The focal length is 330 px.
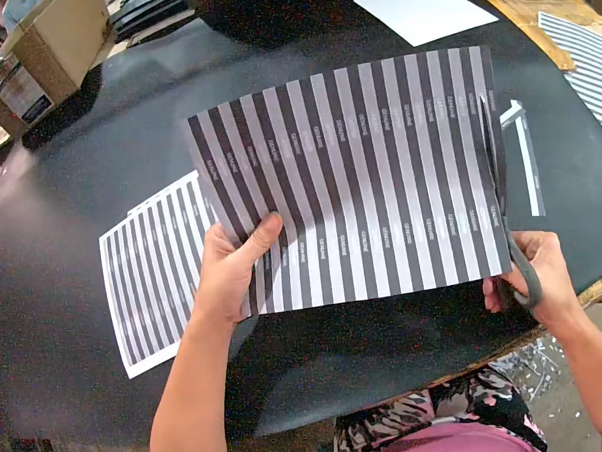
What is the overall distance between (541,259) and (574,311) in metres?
0.061

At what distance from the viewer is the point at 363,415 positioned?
1.491 feet

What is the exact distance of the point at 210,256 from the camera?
0.951 ft

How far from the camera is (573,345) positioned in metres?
0.212

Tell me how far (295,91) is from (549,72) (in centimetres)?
45.1

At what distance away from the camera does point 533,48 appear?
1.317ft

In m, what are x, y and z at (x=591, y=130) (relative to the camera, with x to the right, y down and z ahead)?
(0.409, -0.140, 0.320)

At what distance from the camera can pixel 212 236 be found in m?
0.295

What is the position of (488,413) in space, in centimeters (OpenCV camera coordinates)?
(26.9, 30.8, 39.6)

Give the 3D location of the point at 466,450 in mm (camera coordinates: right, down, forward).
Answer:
(185, 300, 315)

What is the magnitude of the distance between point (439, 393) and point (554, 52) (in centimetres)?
64.3

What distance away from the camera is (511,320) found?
269 millimetres

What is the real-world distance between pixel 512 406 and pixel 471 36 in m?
0.644

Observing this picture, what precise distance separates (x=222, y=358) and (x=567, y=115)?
1.793ft

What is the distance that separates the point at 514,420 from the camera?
372mm

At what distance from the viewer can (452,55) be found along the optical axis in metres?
0.212

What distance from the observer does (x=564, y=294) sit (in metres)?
0.211
